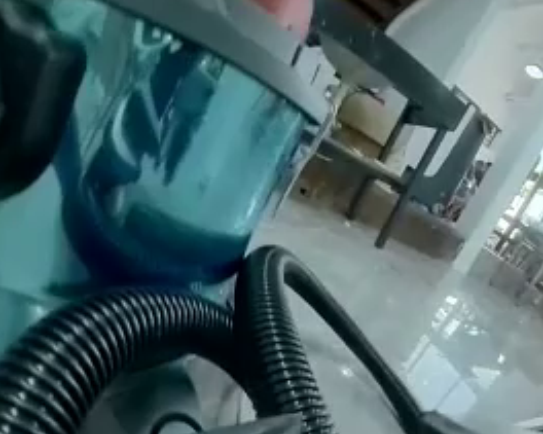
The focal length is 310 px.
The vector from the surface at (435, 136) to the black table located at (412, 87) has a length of twenty-nine centimetres.
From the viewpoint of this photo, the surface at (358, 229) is one hundred seventy-six centimetres away.
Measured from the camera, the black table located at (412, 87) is one hundred twenty-five centimetres away.
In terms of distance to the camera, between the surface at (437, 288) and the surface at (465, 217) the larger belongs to the surface at (465, 217).
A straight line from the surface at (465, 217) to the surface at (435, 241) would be forty-seven centimetres long.
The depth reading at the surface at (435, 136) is one hundred thirty-nine centimetres.
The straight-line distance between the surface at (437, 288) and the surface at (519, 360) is fifty-two centimetres.
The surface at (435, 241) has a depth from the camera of two hundred fourteen centimetres.
